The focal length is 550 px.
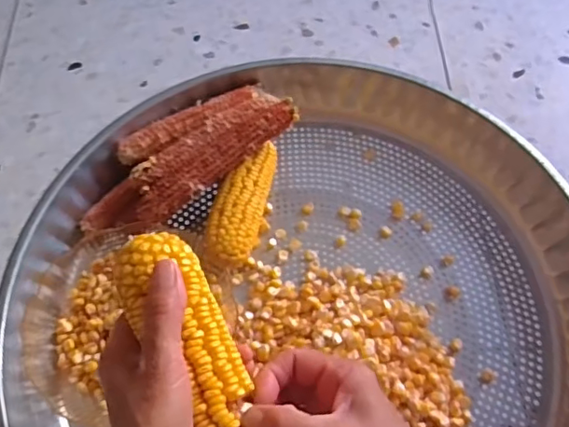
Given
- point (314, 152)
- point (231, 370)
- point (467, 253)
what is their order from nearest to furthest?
point (231, 370) → point (467, 253) → point (314, 152)

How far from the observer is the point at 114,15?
3.789ft

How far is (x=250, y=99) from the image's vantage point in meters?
0.544

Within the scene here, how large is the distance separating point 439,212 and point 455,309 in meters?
0.100

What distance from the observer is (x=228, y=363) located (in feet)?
1.071

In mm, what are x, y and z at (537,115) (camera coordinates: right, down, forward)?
(475, -184, 1024)

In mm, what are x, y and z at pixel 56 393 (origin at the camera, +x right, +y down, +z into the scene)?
(-190, 150, 455)

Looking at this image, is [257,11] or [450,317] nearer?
[450,317]

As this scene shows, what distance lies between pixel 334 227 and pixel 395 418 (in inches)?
9.64

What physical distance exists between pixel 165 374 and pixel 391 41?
987mm

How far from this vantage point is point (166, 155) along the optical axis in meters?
0.514

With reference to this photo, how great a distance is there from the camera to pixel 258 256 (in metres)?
0.521

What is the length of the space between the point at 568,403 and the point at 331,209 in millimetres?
264

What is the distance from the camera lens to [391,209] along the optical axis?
54.4 cm

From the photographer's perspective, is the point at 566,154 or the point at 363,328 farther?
the point at 566,154

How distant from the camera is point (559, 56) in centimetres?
112.2

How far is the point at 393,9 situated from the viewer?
1.190 m

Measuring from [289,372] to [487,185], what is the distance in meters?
0.312

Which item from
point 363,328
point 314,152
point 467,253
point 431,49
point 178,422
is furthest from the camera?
point 431,49

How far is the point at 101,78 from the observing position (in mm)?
1084

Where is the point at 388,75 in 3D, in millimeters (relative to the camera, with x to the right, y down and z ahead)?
(105, -140, 550)

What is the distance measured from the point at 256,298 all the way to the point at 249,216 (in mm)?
75

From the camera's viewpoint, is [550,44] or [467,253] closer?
[467,253]
